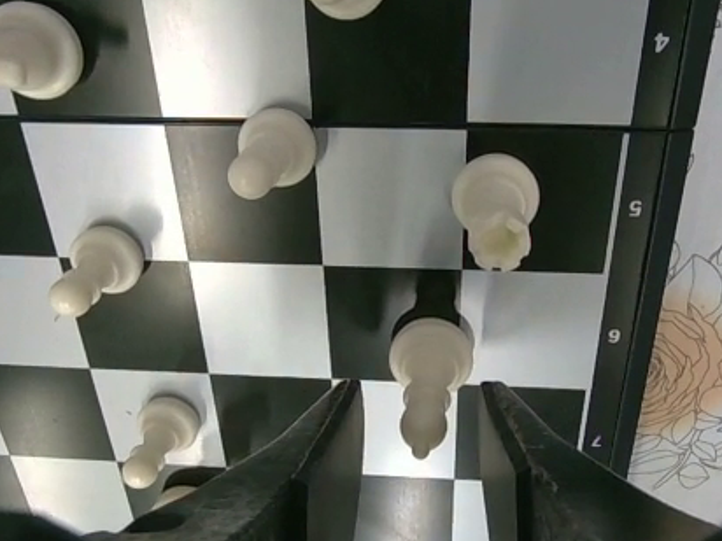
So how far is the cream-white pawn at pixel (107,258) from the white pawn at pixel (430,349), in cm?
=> 7.4 centimetres
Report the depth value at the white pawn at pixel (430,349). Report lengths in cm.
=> 15.5 centimetres
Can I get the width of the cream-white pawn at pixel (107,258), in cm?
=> 1.3 centimetres
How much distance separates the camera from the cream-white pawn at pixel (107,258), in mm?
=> 150 millimetres
